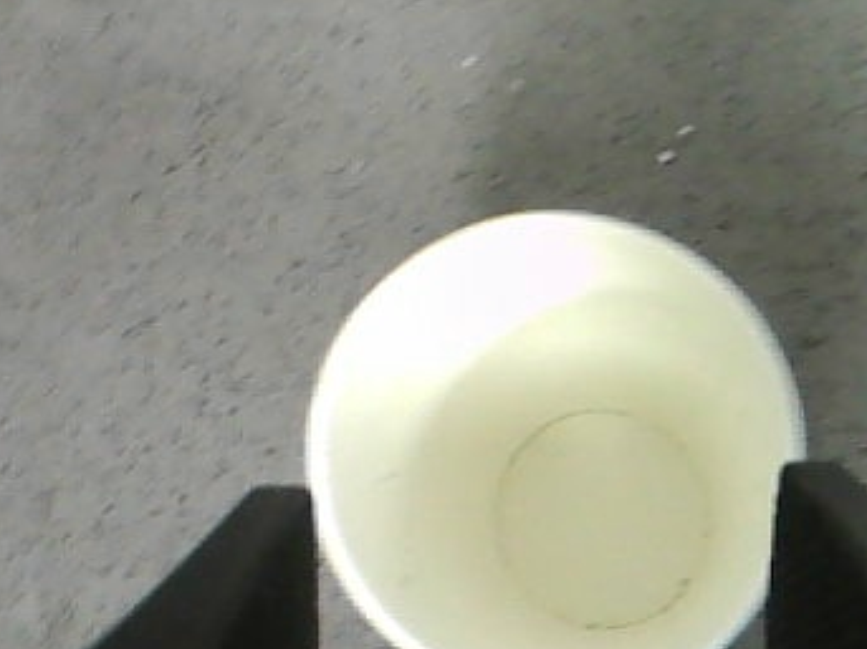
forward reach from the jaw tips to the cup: 19.7 centimetres
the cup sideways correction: right by 0.9 centimetres
